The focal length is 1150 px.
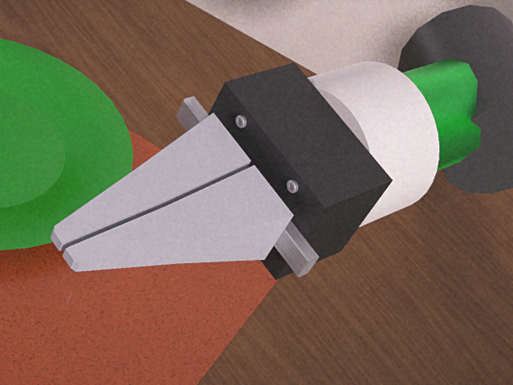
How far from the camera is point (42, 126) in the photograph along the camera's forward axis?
0.739m

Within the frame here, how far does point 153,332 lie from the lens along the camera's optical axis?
25.65 inches

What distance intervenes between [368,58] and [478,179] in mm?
324

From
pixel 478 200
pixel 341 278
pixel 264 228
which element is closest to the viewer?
pixel 264 228

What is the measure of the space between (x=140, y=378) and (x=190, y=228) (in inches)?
9.18

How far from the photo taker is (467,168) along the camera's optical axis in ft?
1.734

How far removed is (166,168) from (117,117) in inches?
13.03

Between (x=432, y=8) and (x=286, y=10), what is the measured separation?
4.52 inches

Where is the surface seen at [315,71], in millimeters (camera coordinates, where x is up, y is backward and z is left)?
(92, -874, -45)

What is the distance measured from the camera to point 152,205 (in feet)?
1.364

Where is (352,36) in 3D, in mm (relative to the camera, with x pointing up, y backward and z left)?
(114, -842, -70)

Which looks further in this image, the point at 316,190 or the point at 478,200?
the point at 478,200

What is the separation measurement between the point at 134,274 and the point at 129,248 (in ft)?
0.916

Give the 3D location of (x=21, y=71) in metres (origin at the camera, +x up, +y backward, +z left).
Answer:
(0.080, -0.761, 0.156)

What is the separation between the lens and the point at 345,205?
436 millimetres

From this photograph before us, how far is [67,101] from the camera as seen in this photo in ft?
2.472

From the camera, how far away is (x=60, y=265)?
0.666 meters

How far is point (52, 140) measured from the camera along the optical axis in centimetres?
73.2

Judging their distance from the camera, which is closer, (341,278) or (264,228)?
(264,228)

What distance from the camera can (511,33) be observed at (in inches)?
21.32

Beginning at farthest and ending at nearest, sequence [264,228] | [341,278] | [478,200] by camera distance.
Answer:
[478,200] > [341,278] > [264,228]

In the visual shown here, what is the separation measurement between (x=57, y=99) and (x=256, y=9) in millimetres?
190

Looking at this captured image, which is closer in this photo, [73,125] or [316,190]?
[316,190]
